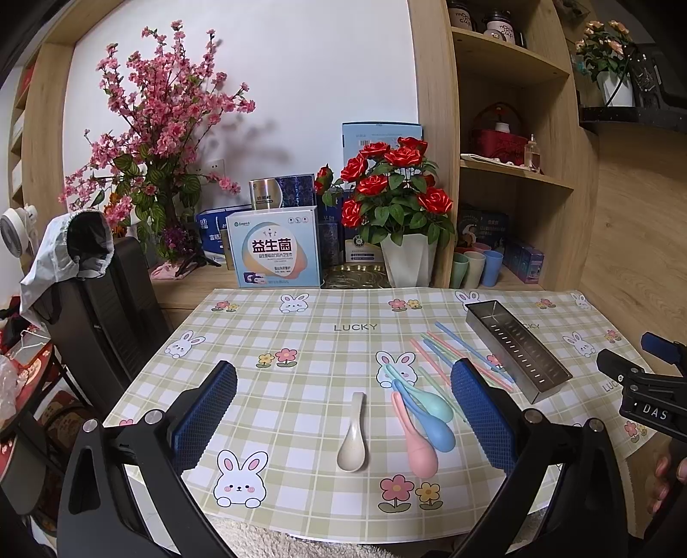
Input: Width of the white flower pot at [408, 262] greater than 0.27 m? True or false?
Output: false
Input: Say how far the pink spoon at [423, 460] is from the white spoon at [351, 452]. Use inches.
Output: 3.7 in
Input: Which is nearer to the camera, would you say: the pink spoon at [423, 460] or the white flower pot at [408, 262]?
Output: the pink spoon
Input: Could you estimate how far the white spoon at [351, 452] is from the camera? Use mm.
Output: 292 mm
